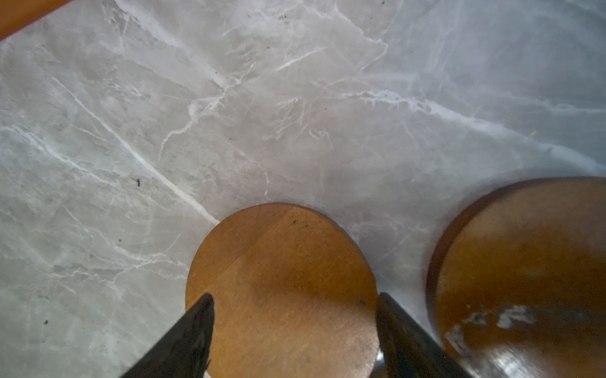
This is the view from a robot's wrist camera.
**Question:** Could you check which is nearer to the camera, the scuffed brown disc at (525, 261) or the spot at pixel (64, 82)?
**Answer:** The scuffed brown disc at (525, 261)

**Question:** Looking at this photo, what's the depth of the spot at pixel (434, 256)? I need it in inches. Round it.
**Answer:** Around 4 inches

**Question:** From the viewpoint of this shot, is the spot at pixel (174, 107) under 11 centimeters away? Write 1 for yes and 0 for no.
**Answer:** 0

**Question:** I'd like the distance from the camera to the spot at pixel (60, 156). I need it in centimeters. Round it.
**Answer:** Around 16 centimeters

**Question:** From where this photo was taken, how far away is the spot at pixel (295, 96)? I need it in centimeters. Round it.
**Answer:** Around 12 centimeters

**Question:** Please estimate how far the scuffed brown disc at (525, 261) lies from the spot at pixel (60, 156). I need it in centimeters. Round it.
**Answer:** Around 29 centimeters

